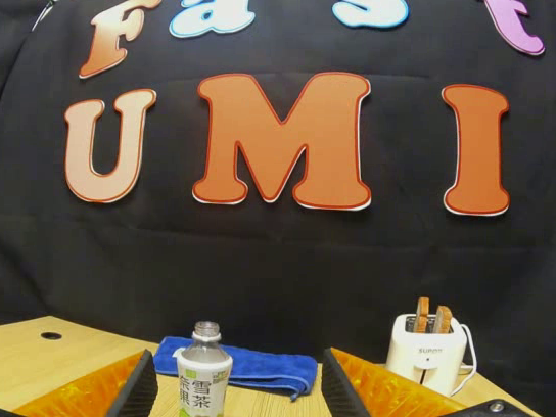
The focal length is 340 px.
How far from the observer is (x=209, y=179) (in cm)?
60.8

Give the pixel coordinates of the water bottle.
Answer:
(204, 394)

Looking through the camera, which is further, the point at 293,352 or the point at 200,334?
the point at 293,352

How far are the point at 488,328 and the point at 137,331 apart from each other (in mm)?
744

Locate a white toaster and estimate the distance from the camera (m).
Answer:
(427, 353), 0.360 m

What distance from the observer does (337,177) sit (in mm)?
565

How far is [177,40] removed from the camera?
2.228ft

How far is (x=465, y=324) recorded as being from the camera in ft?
1.68

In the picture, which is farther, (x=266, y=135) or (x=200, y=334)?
(x=266, y=135)

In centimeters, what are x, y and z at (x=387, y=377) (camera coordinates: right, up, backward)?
(4.6, -7.6, -10.9)

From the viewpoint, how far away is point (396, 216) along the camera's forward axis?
1.801ft

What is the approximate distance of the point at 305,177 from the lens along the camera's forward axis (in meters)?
0.57

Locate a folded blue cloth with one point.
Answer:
[239,368]

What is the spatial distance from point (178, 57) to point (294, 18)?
292 millimetres

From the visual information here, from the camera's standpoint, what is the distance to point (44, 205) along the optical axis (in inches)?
26.95

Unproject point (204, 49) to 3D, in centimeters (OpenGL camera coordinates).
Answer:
(-15.7, 41.8, -65.9)

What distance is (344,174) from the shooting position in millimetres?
563

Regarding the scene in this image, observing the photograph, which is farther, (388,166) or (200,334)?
(388,166)

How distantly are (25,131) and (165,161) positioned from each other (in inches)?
21.11

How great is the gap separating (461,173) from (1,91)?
1.32m
